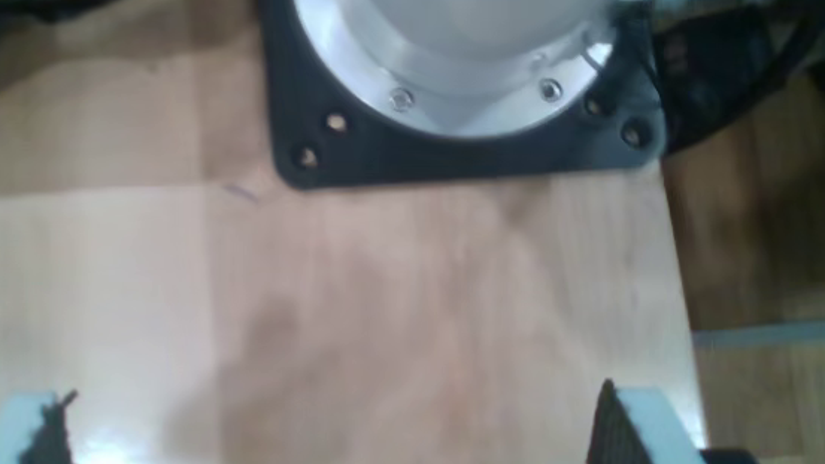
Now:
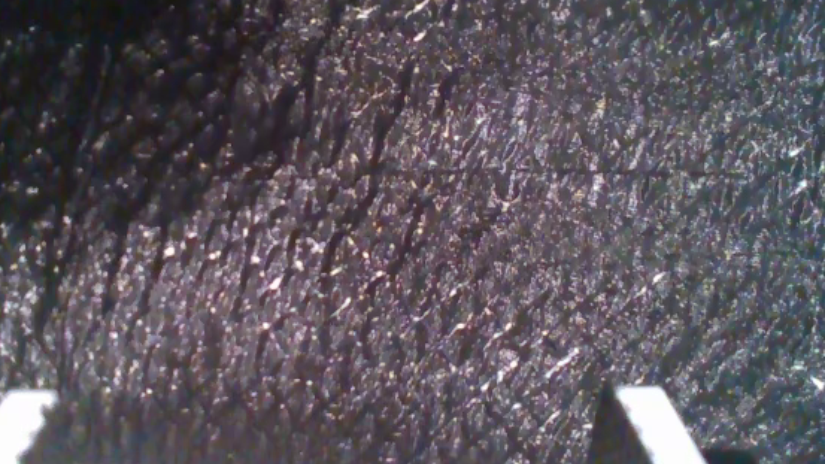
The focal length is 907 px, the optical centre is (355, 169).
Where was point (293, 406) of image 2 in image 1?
out of view
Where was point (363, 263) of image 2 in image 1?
out of view
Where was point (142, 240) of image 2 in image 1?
out of view
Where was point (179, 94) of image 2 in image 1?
out of view
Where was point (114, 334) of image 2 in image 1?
out of view
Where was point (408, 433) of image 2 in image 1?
out of view
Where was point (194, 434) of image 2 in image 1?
out of view
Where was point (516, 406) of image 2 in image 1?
out of view
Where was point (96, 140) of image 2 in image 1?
out of view
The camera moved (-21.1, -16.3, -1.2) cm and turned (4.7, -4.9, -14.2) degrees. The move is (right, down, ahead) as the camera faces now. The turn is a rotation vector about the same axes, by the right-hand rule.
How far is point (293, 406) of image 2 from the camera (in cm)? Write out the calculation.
Match in image 1: out of view, so can't triangulate
Depth: about 28.6 cm
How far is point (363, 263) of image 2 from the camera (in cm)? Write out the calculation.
Match in image 1: out of view, so can't triangulate
Depth: about 29.9 cm
